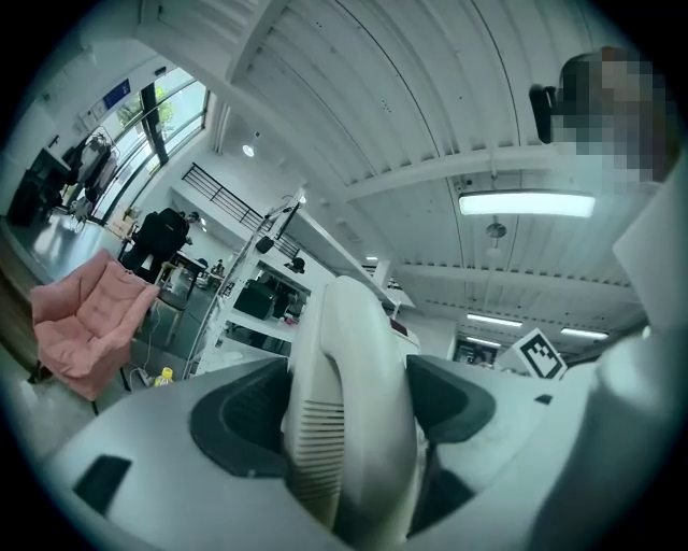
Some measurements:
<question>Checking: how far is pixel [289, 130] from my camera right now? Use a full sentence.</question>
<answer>Pixel [289, 130] has a depth from the camera of 1.36 m.</answer>
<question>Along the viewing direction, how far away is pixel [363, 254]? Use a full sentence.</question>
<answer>The distance from the camera to pixel [363, 254] is 6.21 m.</answer>
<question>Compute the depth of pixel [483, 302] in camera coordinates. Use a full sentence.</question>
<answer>The distance between the lens and pixel [483, 302] is 3.04 m.</answer>
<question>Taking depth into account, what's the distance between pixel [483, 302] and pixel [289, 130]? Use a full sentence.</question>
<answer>Between pixel [483, 302] and pixel [289, 130], the distance is 4.69 m.</answer>
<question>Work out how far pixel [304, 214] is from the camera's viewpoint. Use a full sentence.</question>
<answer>Measured from the camera, pixel [304, 214] is 1.14 m away.</answer>
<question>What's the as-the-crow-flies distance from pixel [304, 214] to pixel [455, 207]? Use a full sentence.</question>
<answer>Between pixel [304, 214] and pixel [455, 207], the distance is 1.65 m.</answer>
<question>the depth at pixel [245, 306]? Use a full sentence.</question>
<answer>The camera sees pixel [245, 306] at a depth of 1.07 m.</answer>
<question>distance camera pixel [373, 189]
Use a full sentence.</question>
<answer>Pixel [373, 189] sits 1.74 m from the camera.</answer>
